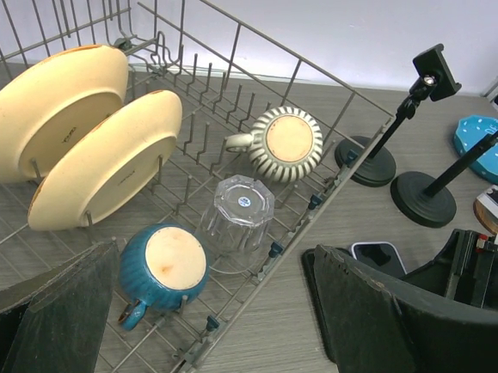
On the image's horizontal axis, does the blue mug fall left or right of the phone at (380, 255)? Left
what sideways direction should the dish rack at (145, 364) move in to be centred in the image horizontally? Right
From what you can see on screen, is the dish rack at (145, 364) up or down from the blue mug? Down
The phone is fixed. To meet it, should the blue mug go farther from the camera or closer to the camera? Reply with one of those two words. Farther
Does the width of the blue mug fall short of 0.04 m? No
